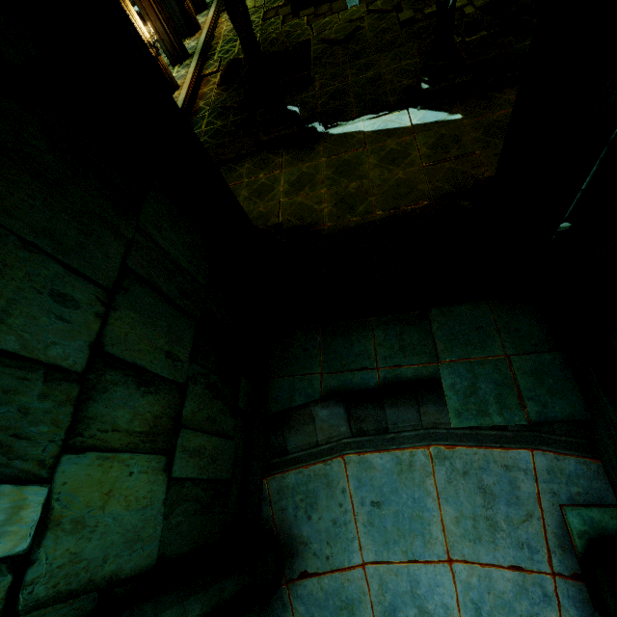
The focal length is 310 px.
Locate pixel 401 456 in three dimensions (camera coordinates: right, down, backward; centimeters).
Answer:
(110, 176, -366)

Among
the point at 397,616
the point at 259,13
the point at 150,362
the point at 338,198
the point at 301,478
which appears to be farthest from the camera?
the point at 259,13

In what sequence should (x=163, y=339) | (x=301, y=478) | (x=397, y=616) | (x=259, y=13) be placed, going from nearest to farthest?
(x=163, y=339)
(x=397, y=616)
(x=301, y=478)
(x=259, y=13)

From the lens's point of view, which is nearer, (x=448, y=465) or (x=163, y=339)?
(x=163, y=339)

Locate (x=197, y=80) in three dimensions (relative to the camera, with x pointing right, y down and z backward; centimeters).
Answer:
(-504, -1032, -1397)

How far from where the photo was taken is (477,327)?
4047 millimetres

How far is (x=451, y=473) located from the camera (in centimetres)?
345

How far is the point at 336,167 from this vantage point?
754 cm

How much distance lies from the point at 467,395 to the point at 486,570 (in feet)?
5.51

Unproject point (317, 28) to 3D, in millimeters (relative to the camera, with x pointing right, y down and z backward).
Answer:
(392, -11972, -13188)

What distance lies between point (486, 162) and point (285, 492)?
700 cm

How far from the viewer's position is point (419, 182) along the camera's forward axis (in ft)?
21.4

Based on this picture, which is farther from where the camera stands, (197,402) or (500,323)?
(500,323)

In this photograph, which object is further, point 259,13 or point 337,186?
point 259,13

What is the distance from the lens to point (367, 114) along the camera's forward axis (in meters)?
8.84

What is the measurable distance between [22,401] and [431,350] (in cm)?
406

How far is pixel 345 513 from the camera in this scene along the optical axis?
3.56 m

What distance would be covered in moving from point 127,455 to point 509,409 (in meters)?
3.88

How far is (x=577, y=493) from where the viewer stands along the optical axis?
3.08 metres

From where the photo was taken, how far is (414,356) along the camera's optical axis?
4.18 m

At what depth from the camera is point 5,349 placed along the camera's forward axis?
1.68m

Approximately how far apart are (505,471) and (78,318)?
4.23 meters

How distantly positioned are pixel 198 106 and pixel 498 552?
16251 millimetres
